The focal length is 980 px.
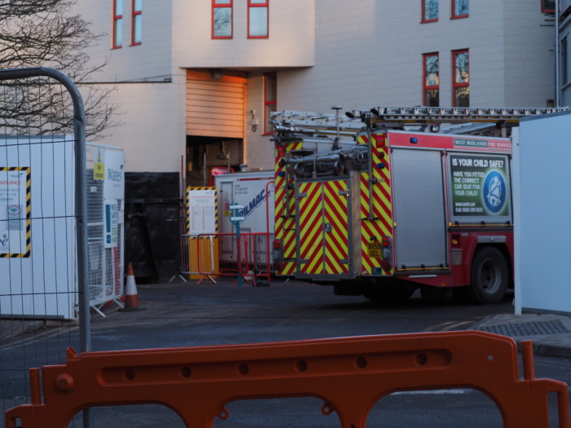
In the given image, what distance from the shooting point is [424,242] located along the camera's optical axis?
16.2 metres

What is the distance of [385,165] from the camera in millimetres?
15578

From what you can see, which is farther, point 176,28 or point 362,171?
point 176,28

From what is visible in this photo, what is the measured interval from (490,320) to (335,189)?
3.62 meters

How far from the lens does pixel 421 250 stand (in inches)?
633

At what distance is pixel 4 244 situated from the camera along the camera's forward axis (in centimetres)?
1059

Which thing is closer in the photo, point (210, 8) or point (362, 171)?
point (362, 171)

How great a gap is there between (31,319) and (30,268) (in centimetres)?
159

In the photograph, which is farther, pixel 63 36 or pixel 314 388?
pixel 63 36

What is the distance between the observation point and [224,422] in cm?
775

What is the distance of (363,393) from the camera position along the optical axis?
529 centimetres

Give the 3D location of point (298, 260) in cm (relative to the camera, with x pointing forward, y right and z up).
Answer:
(1672, 23, -79)

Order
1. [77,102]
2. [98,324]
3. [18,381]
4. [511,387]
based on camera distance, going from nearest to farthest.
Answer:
[511,387]
[77,102]
[18,381]
[98,324]

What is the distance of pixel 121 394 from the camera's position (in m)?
5.40

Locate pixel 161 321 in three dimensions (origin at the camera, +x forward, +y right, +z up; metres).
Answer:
(15.07, -1.91, -1.65)

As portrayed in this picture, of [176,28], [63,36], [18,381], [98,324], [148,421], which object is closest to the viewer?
[148,421]

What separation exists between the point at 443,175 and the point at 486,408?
29.4 ft

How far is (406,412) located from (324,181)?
28.3ft

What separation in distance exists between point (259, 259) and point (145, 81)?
1060cm

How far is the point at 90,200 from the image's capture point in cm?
1520

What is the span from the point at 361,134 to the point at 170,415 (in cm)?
856

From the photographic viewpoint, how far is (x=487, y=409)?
7.87 m

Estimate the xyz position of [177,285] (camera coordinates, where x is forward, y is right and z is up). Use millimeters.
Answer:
(23234, -2558, -1699)
